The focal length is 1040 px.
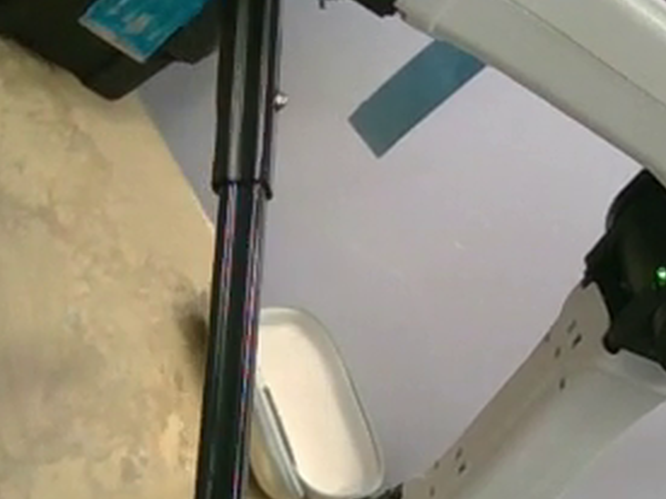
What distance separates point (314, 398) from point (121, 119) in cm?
28.8

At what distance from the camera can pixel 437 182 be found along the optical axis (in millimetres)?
923

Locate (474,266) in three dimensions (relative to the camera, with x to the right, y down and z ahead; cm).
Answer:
(12.5, 1.6, 91.2)

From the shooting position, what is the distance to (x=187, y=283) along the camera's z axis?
0.85m

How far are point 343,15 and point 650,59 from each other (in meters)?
0.60

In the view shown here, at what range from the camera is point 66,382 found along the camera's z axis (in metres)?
0.66

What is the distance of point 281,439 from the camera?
2.662ft

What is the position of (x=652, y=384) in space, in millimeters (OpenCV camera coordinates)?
(159, 67, 502)

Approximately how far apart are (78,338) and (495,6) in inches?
16.77

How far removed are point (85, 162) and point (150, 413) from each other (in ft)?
0.72

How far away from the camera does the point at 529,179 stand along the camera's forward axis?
88.8cm

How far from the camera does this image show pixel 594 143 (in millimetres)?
865

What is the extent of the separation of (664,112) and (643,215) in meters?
0.08

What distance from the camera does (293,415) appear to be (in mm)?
840

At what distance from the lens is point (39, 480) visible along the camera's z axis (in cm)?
59.3

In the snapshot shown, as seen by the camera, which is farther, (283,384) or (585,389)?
(283,384)

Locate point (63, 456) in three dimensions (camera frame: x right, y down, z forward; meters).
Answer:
(-0.158, 0.124, 0.622)

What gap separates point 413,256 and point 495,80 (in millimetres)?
168

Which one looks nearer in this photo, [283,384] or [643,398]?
[643,398]

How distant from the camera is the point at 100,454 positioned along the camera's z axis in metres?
0.65
